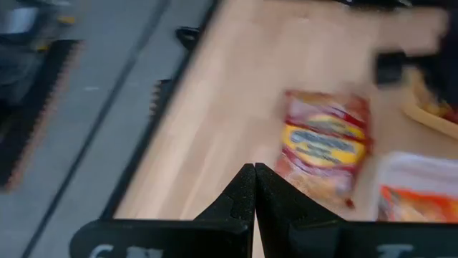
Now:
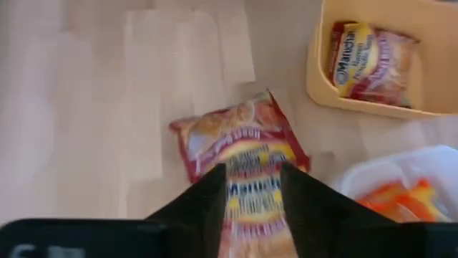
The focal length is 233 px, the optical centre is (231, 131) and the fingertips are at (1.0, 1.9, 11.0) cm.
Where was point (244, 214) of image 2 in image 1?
[307, 154]
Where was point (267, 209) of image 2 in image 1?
[324, 158]
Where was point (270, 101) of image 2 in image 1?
[363, 99]
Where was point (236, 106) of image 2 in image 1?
[336, 94]
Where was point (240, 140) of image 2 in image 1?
[328, 114]
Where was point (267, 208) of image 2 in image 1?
[324, 158]
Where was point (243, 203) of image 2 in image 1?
[310, 147]
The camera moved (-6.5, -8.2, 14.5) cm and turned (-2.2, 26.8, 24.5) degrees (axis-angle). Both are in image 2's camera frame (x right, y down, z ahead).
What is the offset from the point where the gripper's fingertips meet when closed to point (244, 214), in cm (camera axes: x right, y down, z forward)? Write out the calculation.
In image 1: (307, 154)
Lens distortion: small
Corrected for the turn = (307, 154) rotated by (2.2, -26.8, -24.5) degrees = (199, 135)
Shift in y = 135 - 214 = -79 px
Pixels from centre = 135 - 131 = 4 px
Depth = (focal length * move down - pixels from centre * move ahead) / shift = (233 * (-8.2) - 4 * 14.5) / (-79) = (-1910.6 - 58) / (-79) = -1968.6 / (-79) = 24.9 cm
Right of the camera = (x - centre x) * depth / focal length = (244 - 231) * 24.9 / 233 = 1.4 cm
Down from the camera = (y - centre y) * depth / focal length = (214 - 131) * 24.9 / 233 = 8.9 cm
Offset = (right, down, depth) - fingertips = (1.4, 8.9, 24.9) - (1.0, 1.9, 11.0) = (0.4, 7.0, 13.9) cm
Between the fingers? no
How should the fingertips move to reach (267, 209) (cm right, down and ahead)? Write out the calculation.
In image 1: (324, 158)
Lens distortion: small
Corrected for the turn = (324, 158) rotated by (2.2, -26.8, -24.5) degrees = (214, 132)
Shift in y = 132 - 209 = -77 px
Pixels from centre = 132 - 131 = 1 px
Depth = (focal length * move down - pixels from centre * move ahead) / shift = (233 * (-8.2) - 1 * 14.5) / (-77) = (-1910.6 - 14.5) / (-77) = -1925.1 / (-77) = 25.0 cm
Right of the camera = (x - centre x) * depth / focal length = (267 - 231) * 25.0 / 233 = 3.9 cm
Down from the camera = (y - centre y) * depth / focal length = (209 - 131) * 25.0 / 233 = 8.4 cm
Offset = (right, down, depth) - fingertips = (3.9, 8.4, 25.0) - (1.0, 1.9, 11.0) = (2.9, 6.5, 14.0) cm
Between the fingers? no
